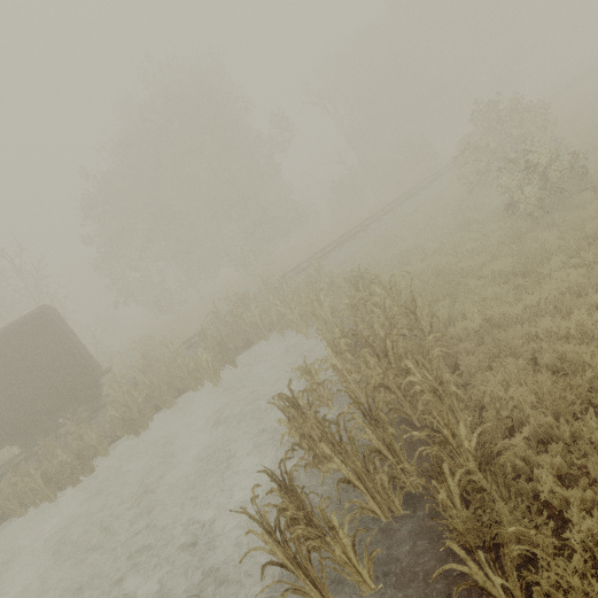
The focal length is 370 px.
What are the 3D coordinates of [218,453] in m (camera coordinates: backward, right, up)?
(-9.12, -2.09, -4.01)

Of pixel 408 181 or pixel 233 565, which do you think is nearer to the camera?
pixel 233 565

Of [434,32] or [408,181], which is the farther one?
[434,32]

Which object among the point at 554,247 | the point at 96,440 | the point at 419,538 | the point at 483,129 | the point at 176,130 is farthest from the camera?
the point at 176,130

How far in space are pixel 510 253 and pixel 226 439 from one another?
890 centimetres

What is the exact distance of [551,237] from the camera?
30.3 feet

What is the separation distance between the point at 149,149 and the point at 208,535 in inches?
1028

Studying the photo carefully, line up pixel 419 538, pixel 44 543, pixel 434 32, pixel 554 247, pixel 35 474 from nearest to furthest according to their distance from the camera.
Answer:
pixel 419 538
pixel 554 247
pixel 44 543
pixel 35 474
pixel 434 32

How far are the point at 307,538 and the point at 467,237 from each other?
34.0ft

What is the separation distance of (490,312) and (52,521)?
13.4 m

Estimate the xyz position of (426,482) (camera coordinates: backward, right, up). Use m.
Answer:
(-4.17, 1.44, -2.11)

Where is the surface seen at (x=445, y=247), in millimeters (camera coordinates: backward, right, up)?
(-13103, 5007, 1732)

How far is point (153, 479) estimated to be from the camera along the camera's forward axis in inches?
381

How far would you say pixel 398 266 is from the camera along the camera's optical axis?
1371 centimetres

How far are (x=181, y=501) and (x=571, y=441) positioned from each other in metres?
7.56

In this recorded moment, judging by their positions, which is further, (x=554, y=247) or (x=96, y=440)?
(x=96, y=440)

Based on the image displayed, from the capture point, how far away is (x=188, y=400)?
13635 mm

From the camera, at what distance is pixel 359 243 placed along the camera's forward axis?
19613 millimetres

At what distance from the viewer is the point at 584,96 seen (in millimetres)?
24980

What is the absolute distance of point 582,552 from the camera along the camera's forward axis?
352 centimetres

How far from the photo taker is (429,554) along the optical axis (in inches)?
174
